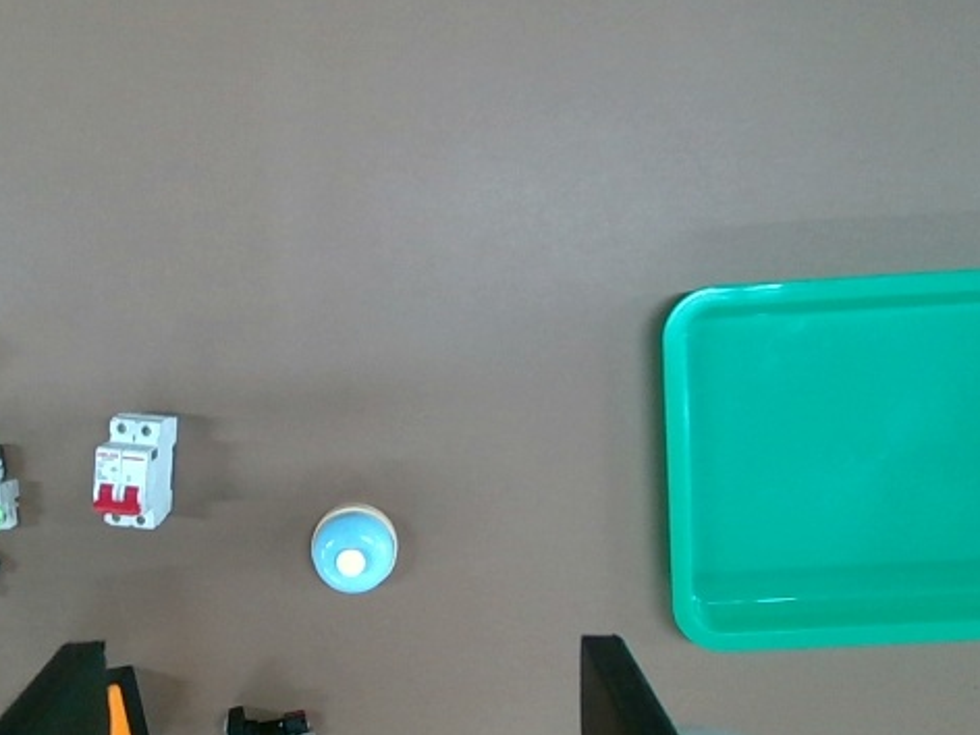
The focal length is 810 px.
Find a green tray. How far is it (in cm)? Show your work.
Position in the image: (860, 424)
Edges: (858, 279), (871, 642)
Size in pixels = √((871 − 858)² + (642 − 279)²) = 363 px
True size ≈ 26.4 cm
Distance = focal length × true size / size in pixels = 810 × 26.4 / 363 = 58.9 cm
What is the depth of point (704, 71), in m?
0.57
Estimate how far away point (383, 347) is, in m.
0.59
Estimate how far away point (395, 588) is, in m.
0.61
